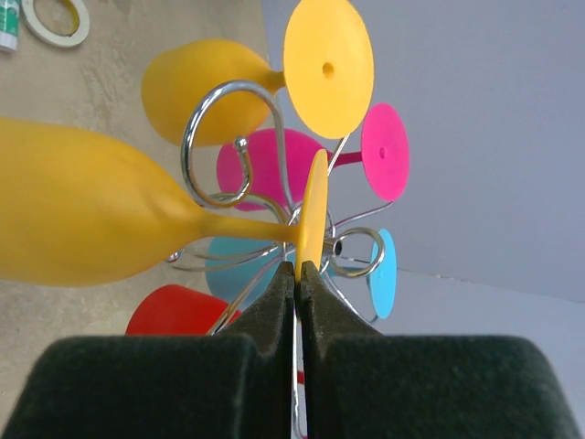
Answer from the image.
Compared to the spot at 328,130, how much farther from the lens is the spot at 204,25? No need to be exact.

Depth difference is 13 inches.

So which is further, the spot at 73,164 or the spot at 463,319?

The spot at 463,319, by depth.

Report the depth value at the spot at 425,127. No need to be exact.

It's roughly 23 inches from the lens.

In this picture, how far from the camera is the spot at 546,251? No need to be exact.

About 23 inches from the camera.

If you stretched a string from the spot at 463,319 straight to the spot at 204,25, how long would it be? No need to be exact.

They're about 25 inches apart.

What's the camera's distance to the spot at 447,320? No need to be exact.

Roughly 24 inches from the viewpoint.

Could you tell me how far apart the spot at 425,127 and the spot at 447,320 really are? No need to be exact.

Close to 13 inches.

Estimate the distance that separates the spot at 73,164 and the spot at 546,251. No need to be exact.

Around 26 inches, point to point.

